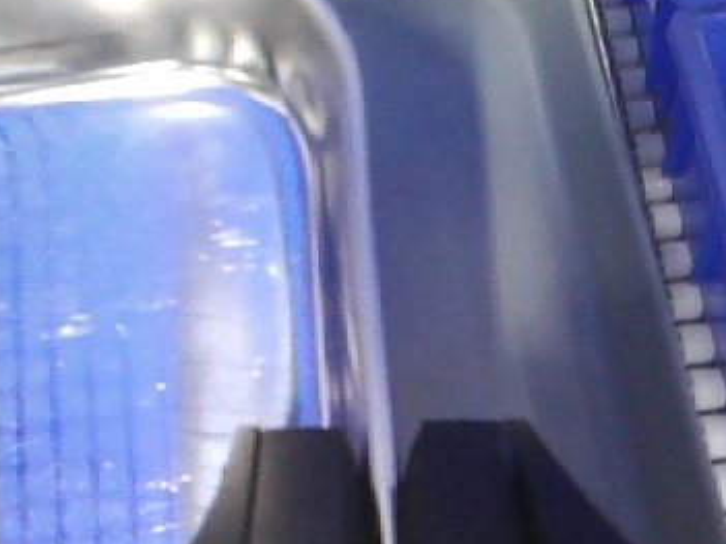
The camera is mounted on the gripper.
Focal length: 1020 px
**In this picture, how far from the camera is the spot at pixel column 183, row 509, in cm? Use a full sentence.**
Seen from the camera, the spot at pixel column 183, row 509 lies at a depth of 21.6 cm.

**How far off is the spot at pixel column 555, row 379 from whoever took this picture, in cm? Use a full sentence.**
The z-distance from the camera to the spot at pixel column 555, row 379 is 21.5 cm.

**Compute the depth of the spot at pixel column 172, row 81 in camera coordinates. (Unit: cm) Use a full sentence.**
Relative to the camera, the spot at pixel column 172, row 81 sits at a depth of 23.8 cm.

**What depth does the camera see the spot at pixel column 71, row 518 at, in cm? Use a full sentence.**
The estimated depth of the spot at pixel column 71, row 518 from the camera is 21.7 cm.

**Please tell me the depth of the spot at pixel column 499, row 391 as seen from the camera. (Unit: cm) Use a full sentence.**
Measured from the camera, the spot at pixel column 499, row 391 is 22.1 cm away.

